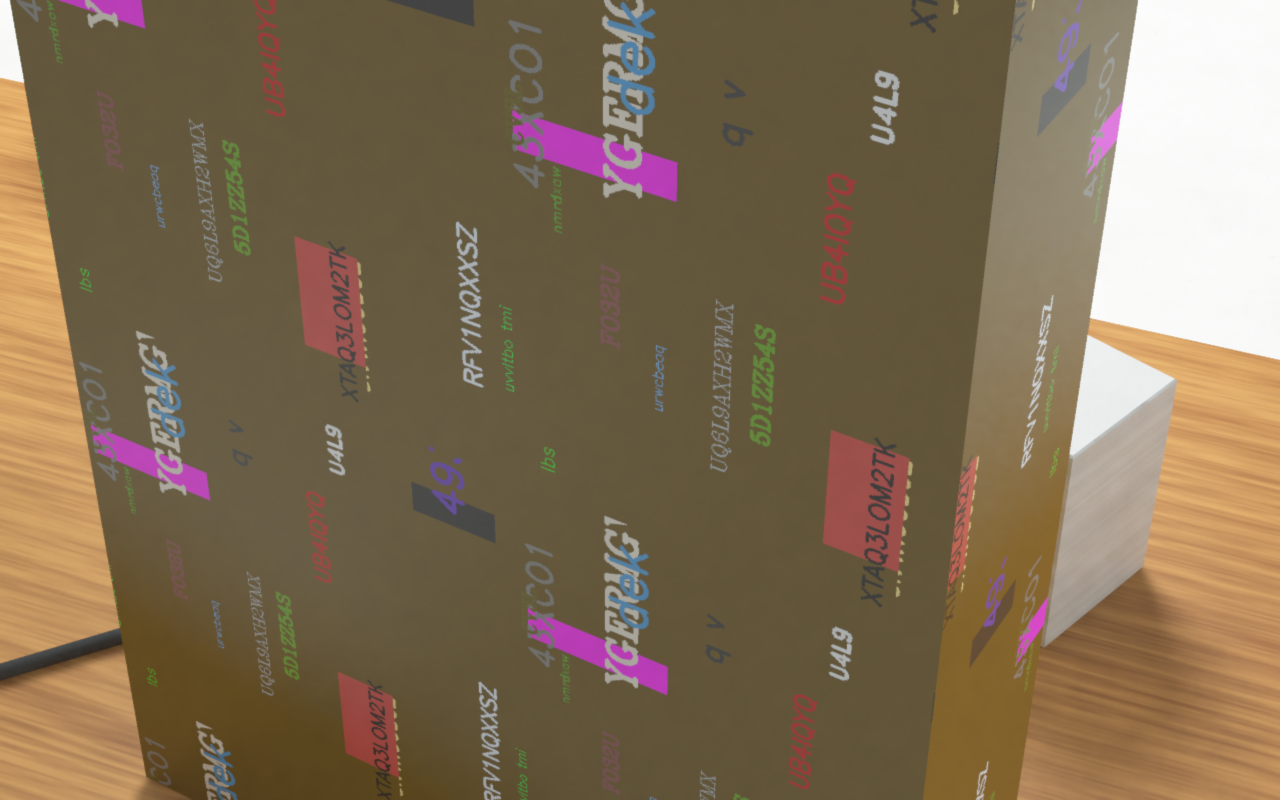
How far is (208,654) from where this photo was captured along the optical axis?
55.4 cm

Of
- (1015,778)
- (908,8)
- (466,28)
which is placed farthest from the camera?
(1015,778)

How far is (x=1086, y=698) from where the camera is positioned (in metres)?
0.626

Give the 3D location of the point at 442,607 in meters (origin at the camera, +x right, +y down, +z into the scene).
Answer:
(-0.042, 0.044, 0.496)

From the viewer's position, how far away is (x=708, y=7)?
1.228ft

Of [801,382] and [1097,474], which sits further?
[1097,474]

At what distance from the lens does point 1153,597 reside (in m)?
0.658

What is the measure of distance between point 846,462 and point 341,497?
13.0 cm

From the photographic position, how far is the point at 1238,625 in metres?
0.649

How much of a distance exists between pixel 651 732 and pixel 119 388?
14.2cm

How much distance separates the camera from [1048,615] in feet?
2.078

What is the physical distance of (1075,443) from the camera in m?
0.604

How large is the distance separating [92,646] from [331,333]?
0.205 m

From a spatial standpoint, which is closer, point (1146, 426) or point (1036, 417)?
point (1036, 417)

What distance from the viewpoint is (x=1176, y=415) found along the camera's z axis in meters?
0.725

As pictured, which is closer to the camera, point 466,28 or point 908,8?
point 908,8

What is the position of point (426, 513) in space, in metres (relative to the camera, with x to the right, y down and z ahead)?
(-0.044, 0.023, 0.482)

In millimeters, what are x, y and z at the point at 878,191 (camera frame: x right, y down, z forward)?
(39, -34, 376)

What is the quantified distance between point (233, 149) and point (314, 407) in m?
0.059

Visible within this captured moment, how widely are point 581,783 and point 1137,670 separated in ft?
0.651

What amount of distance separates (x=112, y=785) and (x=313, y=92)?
0.786 ft

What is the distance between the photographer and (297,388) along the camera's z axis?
482mm

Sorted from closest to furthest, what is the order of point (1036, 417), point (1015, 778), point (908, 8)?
point (908, 8) < point (1036, 417) < point (1015, 778)
